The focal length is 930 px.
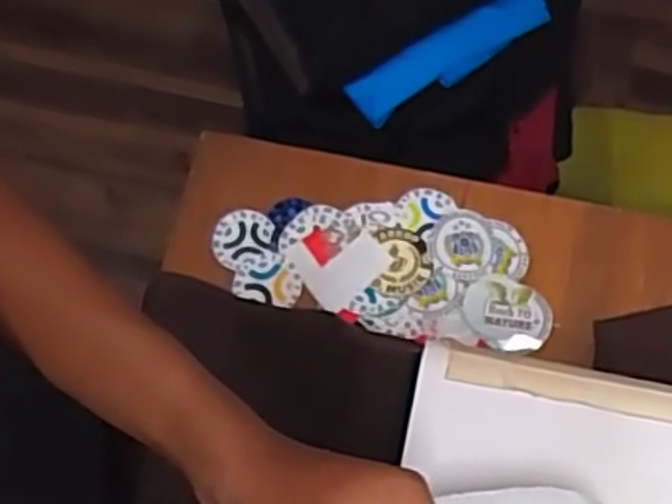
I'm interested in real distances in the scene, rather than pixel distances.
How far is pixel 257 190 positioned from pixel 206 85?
0.985m

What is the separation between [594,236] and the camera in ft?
2.632

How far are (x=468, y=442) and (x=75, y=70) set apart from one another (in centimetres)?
142.7

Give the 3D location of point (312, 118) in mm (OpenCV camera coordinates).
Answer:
(-26, -147, 1037)

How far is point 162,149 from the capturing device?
1.745 meters

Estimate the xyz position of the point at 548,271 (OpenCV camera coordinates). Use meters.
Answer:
(0.185, 0.017, 0.799)

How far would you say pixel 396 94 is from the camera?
1.015 meters

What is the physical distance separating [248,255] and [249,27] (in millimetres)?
363

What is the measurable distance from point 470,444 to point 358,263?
0.250 meters

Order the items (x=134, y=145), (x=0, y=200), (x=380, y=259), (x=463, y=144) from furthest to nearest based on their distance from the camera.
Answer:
(x=134, y=145)
(x=463, y=144)
(x=380, y=259)
(x=0, y=200)

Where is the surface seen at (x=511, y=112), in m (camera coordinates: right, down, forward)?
(0.190, -0.151, 0.999)

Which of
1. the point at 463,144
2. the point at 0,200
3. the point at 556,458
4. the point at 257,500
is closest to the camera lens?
the point at 257,500

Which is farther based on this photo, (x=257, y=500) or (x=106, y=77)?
(x=106, y=77)

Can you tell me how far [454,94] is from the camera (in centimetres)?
100.4

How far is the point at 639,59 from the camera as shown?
1866 millimetres

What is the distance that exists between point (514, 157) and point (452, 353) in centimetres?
45.0

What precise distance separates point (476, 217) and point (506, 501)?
0.309 metres

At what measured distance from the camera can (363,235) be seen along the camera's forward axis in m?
0.806

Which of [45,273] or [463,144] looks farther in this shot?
[463,144]

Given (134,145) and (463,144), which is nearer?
(463,144)

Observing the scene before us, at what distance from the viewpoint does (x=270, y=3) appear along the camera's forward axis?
3.450 feet

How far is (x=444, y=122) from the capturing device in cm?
100.9

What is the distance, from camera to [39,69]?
1801 millimetres
